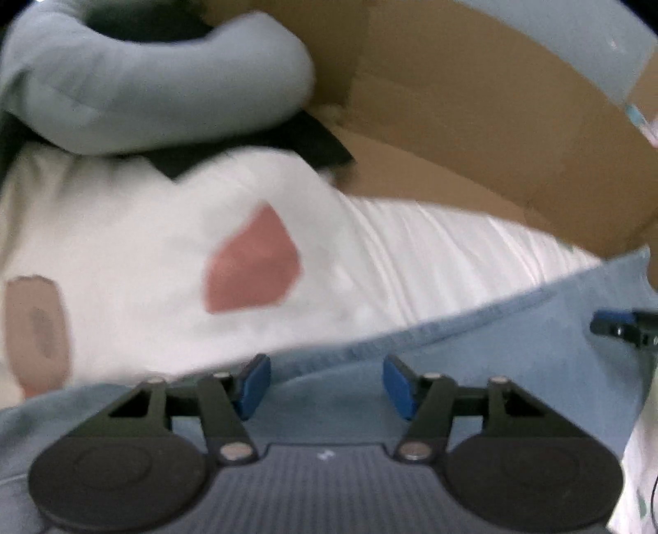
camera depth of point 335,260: 22 centimeters
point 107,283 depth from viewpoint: 16 centimeters
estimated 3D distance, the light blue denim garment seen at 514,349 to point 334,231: 18 centimeters
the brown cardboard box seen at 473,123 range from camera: 32 centimeters
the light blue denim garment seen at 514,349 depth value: 21 centimeters
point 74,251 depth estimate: 16 centimeters
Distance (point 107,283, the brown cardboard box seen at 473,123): 42 centimeters
